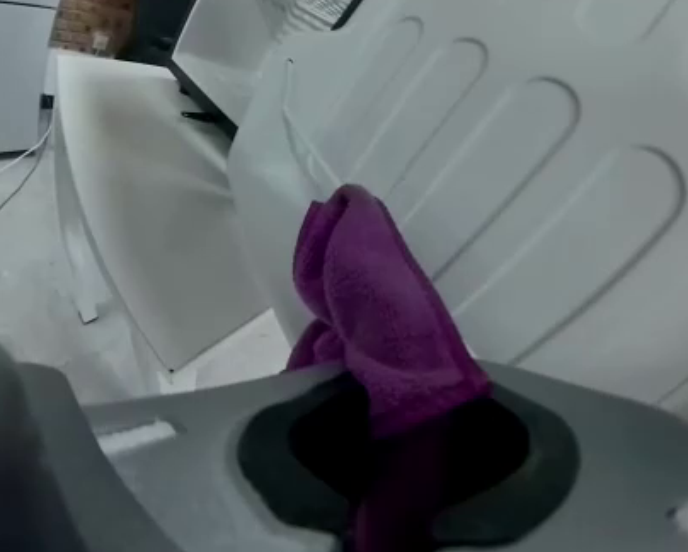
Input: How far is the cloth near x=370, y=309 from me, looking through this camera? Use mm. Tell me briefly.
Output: Its depth is about 95 millimetres.
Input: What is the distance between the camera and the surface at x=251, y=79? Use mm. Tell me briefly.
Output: That's 450 millimetres.
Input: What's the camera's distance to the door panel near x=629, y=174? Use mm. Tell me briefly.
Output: 55 millimetres or so.
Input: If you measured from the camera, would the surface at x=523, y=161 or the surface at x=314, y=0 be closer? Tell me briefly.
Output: That would be the surface at x=523, y=161.
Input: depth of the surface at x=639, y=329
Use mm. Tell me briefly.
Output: It's roughly 58 millimetres from the lens.
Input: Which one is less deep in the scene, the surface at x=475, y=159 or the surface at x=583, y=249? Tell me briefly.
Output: The surface at x=583, y=249 is nearer.
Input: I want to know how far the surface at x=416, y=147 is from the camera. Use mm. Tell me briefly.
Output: The depth is 129 millimetres.
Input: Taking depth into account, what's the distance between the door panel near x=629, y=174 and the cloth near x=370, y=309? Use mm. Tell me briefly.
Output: Roughly 116 millimetres in a straight line.
